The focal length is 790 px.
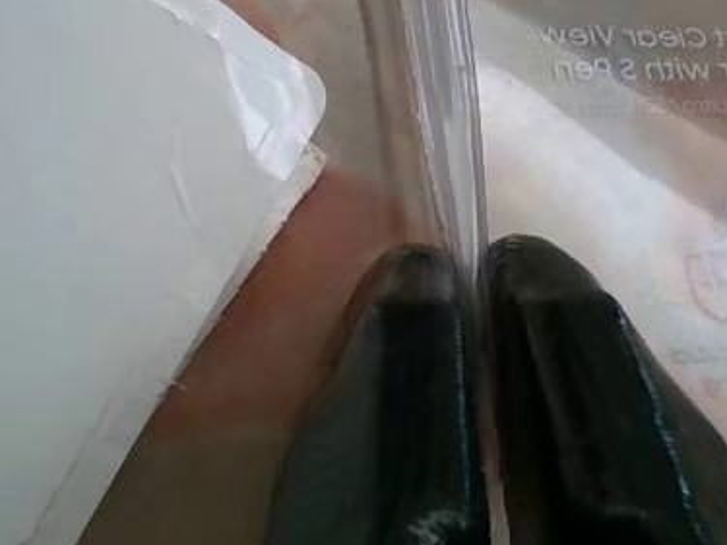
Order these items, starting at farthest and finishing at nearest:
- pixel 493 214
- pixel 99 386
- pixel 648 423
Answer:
pixel 493 214, pixel 99 386, pixel 648 423

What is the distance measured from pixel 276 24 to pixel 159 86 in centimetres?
2.2

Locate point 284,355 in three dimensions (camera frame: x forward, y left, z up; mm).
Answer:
(96, 9, -10)

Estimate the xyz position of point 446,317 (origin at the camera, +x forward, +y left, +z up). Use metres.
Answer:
(0.076, -0.008, -0.004)

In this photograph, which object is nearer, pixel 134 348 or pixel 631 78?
pixel 134 348

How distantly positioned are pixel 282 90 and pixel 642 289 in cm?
5.7

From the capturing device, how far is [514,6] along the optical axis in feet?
0.389

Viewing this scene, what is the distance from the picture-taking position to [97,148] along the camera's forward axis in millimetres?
93

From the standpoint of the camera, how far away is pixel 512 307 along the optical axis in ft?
0.258

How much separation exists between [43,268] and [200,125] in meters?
0.025

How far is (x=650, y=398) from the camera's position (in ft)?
0.218

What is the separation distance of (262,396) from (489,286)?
0.029m

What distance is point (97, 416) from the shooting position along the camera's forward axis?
8.7cm

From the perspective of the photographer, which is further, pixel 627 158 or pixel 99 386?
pixel 627 158

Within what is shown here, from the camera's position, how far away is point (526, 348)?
0.074 metres

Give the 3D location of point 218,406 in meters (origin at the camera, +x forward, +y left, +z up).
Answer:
(0.093, 0.016, -0.015)

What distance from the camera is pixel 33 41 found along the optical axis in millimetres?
94

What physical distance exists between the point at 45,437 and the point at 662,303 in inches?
3.13

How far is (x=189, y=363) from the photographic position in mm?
94

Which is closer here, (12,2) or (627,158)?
(12,2)

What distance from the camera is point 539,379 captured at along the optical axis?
0.232ft

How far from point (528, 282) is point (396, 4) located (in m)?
0.055

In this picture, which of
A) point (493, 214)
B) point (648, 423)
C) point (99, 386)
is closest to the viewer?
point (648, 423)
